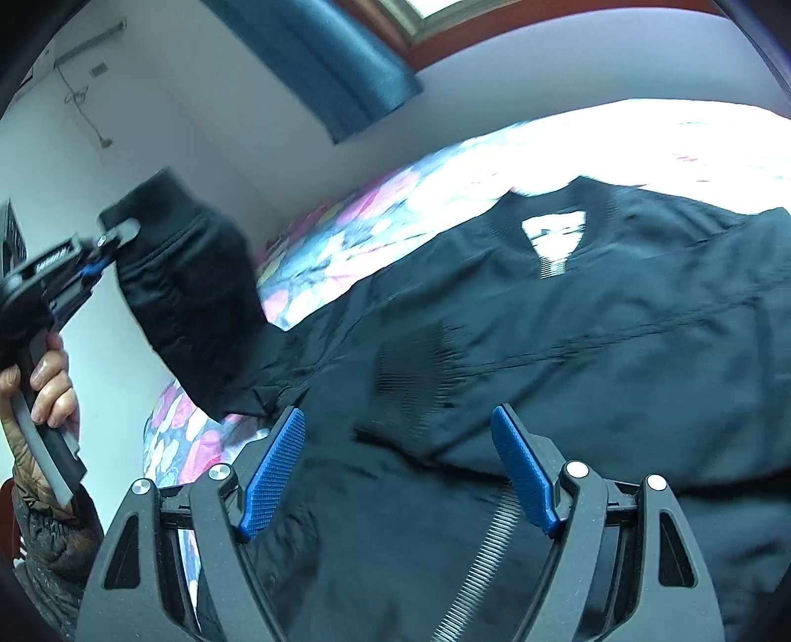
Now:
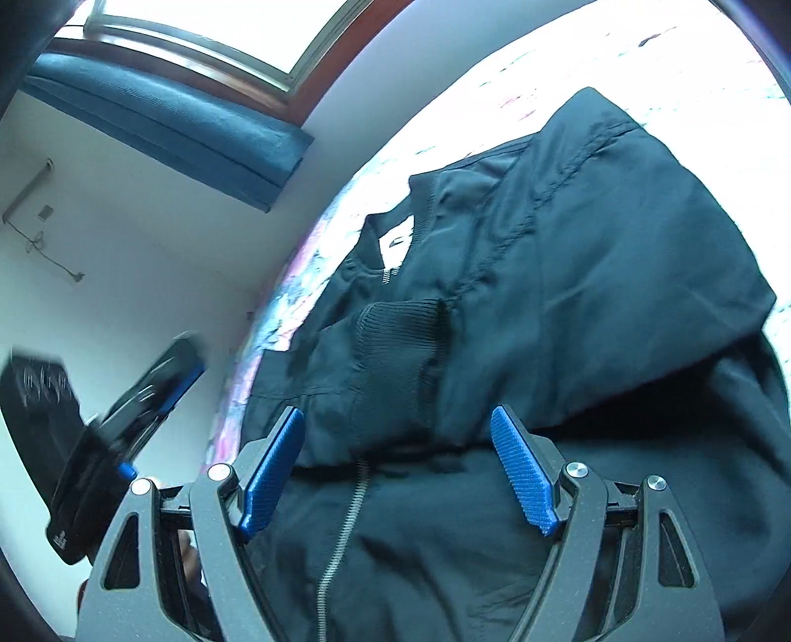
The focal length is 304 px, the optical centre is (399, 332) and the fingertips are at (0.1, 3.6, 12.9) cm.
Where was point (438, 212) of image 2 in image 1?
[621, 227]
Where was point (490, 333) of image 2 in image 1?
[707, 378]
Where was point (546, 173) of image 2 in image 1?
[764, 261]
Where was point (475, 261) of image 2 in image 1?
[690, 301]
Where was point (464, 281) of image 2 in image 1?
[675, 314]
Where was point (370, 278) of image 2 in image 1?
[516, 257]
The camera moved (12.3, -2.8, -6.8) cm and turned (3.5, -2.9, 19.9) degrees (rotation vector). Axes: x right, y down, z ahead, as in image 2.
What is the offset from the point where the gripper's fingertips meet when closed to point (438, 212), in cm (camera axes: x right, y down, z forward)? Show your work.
Same point in image 1: (621, 227)
Lens distortion: too large to triangulate
Depth by eye ≈ 26.2 cm
Right of the camera ≈ 3.5 cm
Down from the camera ≈ -11.0 cm
From the fingertips = (right, down, depth) - fingertips = (3.5, -11.0, 26.2) - (0.1, 3.6, 12.9) = (3.4, -14.6, 13.3) cm
If I closed now, would that point be between the fingertips? no
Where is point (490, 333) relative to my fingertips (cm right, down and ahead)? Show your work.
Same point in image 1: (707, 378)
Lens distortion: too large to triangulate
Depth by eye ≈ 15.9 cm
Right of the camera = (x - centre x) * depth / focal length = (490 - 399) * 15.9 / 304 = 4.8 cm
Down from the camera = (y - centre y) * depth / focal length = (333 - 332) * 15.9 / 304 = 0.1 cm
From the fingertips = (right, down, depth) - fingertips = (4.8, 0.1, 15.9) - (0.1, 3.6, 12.9) = (4.7, -3.5, 3.0) cm
If I closed now, would that point be between the fingertips? no
